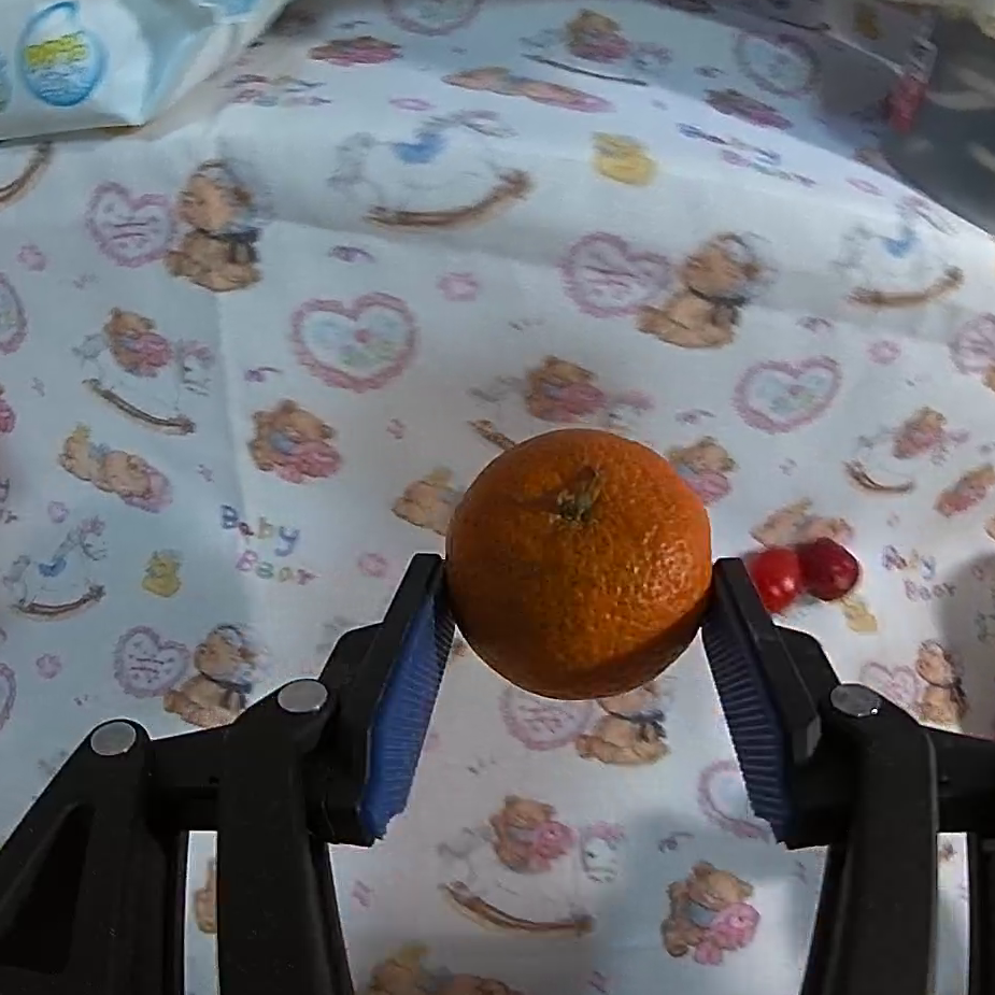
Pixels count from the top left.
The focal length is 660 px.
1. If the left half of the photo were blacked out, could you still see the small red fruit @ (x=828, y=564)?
yes
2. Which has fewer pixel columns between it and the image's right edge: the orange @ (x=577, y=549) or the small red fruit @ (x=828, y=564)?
the small red fruit
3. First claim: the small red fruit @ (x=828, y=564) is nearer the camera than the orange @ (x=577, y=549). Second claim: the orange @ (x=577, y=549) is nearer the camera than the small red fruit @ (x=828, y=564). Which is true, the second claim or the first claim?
the second claim
